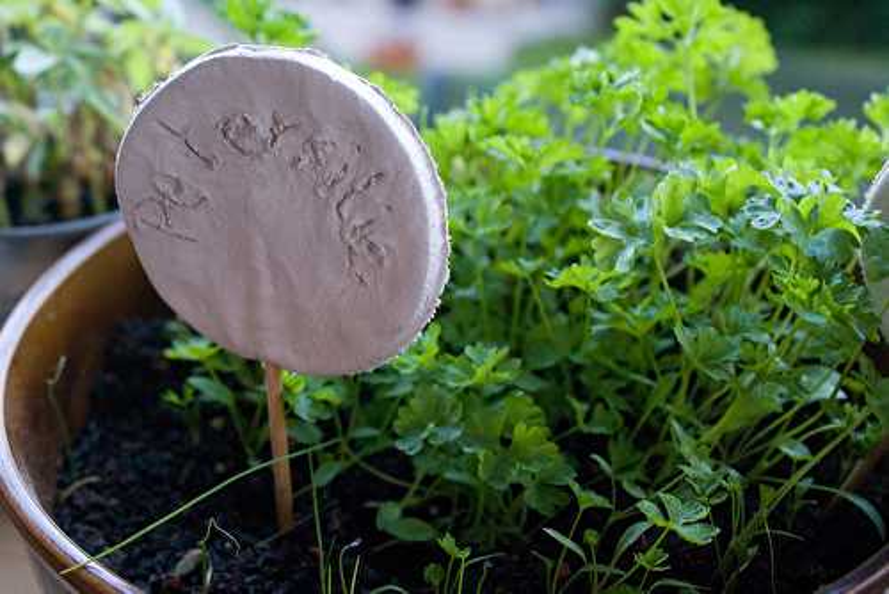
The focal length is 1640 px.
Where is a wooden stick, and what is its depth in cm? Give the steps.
Location: (280, 447)
Edges: (271, 363), (287, 530)
Apparent span = sqrt((287 - 271)**2 + (530 - 363)**2) = 168 px
Actual span ~ 3.7 cm
Depth = focal length * actual span / apparent span = 1640 * 3.7 / 168 = 36.1 cm
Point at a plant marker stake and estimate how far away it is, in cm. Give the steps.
Location: (283, 217)
Edges: (198, 57), (365, 370)
Apparent span = sqrt((365 - 198)**2 + (370 - 57)**2) = 355 px
Actual span ~ 7.0 cm
Depth = focal length * actual span / apparent span = 1640 * 7.0 / 355 = 32.3 cm
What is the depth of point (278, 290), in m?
0.335
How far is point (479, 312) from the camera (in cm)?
41.1
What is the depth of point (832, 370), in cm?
36.5
